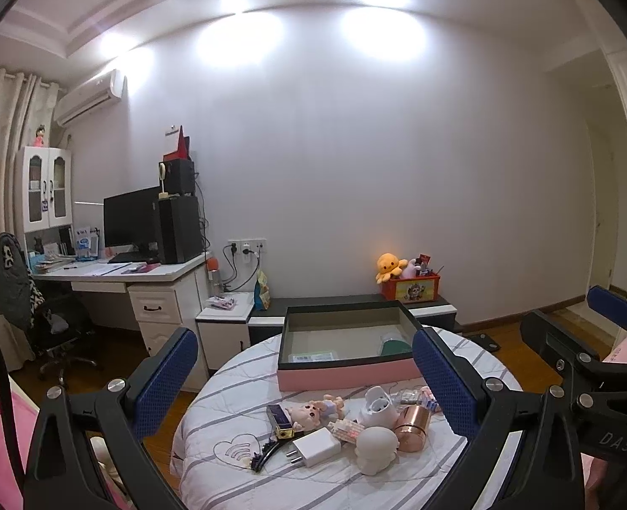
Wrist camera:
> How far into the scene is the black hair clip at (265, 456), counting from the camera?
241 mm.
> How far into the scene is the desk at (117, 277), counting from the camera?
1039 mm.
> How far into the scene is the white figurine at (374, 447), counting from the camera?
212 mm.
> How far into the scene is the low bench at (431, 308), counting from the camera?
1321 mm.
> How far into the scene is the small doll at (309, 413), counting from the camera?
294 mm.
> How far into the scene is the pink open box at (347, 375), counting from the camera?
377 mm.
